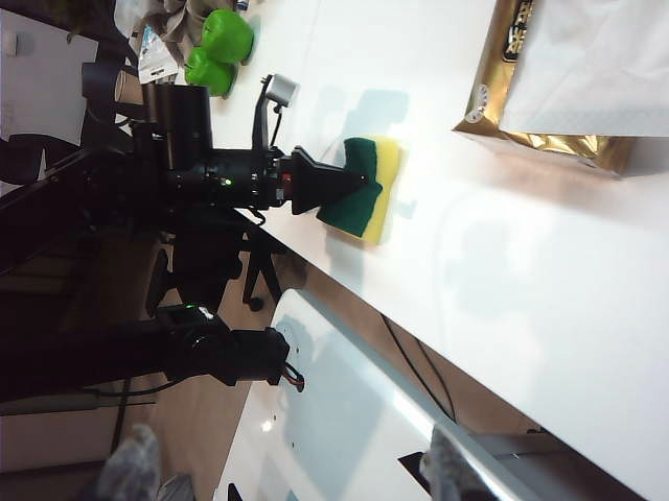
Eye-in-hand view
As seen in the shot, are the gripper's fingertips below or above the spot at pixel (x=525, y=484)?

above

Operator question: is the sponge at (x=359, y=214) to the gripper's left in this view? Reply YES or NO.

NO

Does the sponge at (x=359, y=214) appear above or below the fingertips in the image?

above

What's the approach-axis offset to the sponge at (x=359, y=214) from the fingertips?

366 millimetres

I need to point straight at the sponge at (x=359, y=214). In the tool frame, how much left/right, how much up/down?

right: 20 millimetres and down: 139 millimetres

